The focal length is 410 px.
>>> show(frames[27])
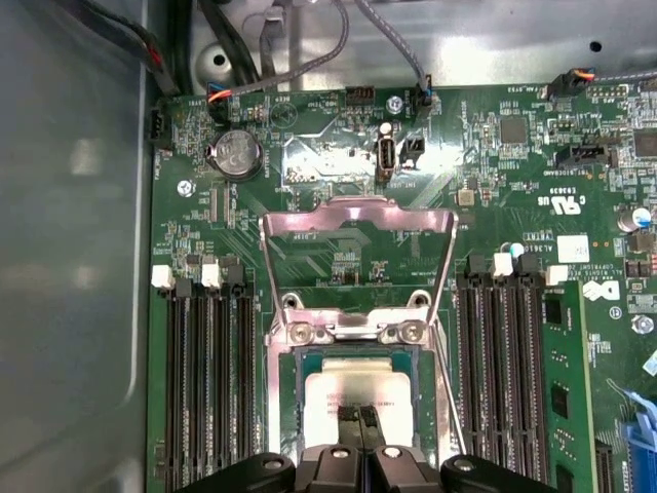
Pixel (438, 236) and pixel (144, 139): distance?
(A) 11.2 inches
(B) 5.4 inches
(B) 5.4 inches
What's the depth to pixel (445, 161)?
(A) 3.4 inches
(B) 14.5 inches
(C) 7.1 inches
(C) 7.1 inches
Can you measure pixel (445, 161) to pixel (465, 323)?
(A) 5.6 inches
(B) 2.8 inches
(B) 2.8 inches
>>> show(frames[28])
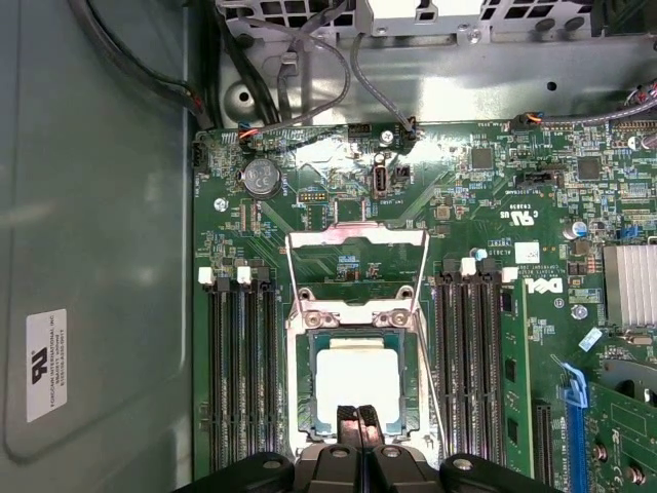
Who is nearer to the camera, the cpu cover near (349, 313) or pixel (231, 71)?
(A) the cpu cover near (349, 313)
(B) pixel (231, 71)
(A) the cpu cover near (349, 313)
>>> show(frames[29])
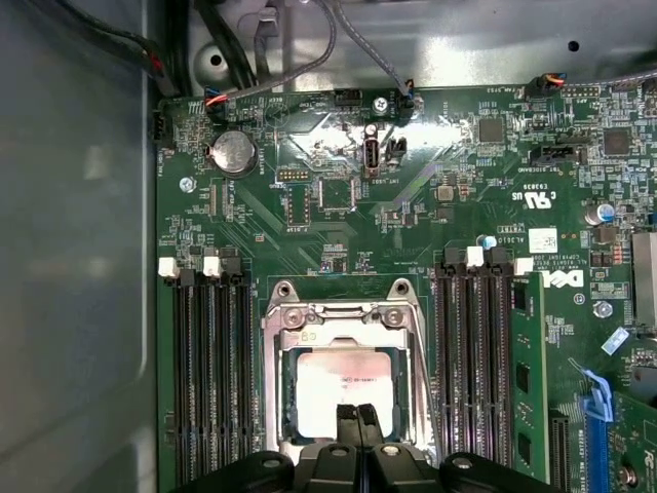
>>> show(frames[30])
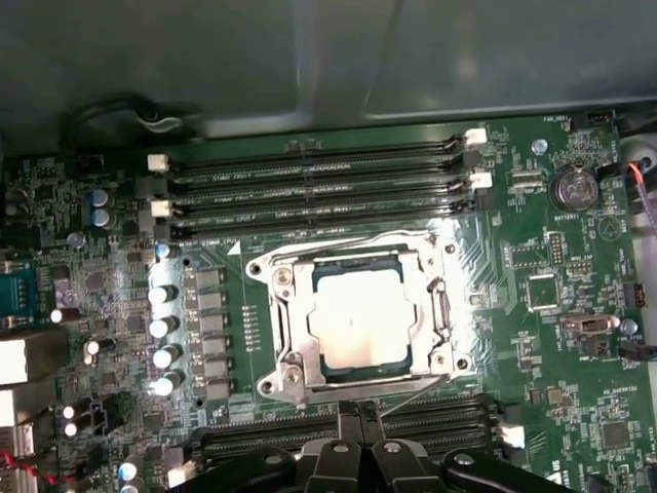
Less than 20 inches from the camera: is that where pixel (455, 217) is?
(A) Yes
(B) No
(A) Yes
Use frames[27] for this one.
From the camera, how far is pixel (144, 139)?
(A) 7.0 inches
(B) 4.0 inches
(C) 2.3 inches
(A) 7.0 inches
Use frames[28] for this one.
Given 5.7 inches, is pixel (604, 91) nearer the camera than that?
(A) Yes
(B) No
(B) No
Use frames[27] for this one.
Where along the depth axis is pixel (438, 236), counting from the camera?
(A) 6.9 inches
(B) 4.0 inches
(A) 6.9 inches
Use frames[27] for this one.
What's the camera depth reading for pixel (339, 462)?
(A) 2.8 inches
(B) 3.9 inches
(B) 3.9 inches
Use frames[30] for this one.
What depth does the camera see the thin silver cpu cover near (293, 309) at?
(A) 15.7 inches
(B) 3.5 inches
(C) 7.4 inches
(C) 7.4 inches
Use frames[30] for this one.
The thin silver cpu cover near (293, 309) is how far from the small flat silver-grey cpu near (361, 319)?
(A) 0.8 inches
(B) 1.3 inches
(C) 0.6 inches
(B) 1.3 inches
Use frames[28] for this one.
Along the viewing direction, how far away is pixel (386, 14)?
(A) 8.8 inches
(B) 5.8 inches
(B) 5.8 inches
